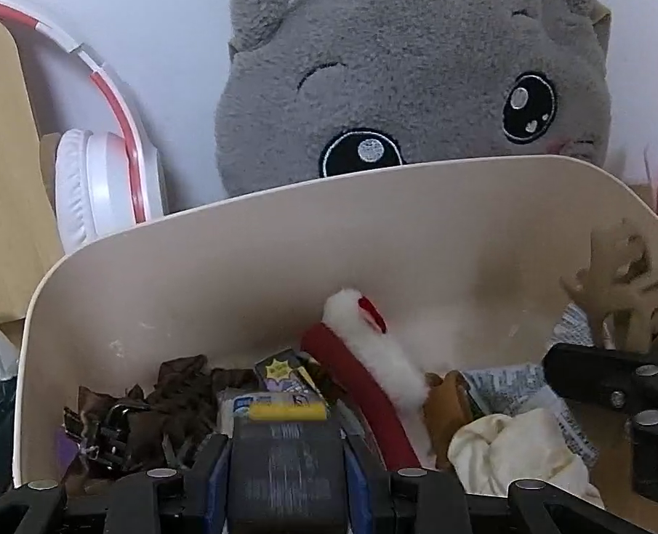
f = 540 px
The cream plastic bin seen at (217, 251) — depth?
Depth: 24.4 cm.
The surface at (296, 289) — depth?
Depth: 27.6 cm.
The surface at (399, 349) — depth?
Depth: 27.7 cm.
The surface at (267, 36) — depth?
Depth: 27.0 cm.
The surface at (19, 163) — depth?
Depth: 28.2 cm.
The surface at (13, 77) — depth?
Depth: 25.3 cm.
